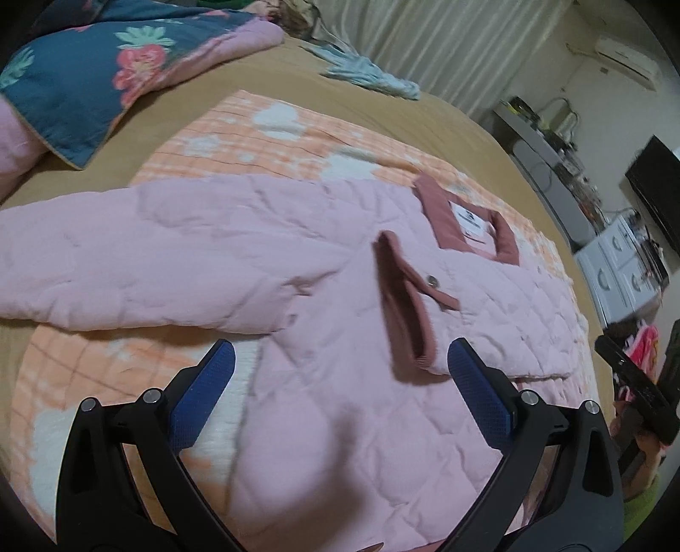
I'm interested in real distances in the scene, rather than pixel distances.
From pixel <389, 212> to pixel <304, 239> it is 134 millimetres.
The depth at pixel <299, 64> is 721 millimetres.
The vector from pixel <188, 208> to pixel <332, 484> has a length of 260 millimetres.
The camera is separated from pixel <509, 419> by 56 millimetres.
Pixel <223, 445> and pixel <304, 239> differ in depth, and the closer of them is pixel <223, 445>.
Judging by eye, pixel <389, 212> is 323 millimetres from the camera.
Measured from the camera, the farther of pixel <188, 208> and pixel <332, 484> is pixel <188, 208>.
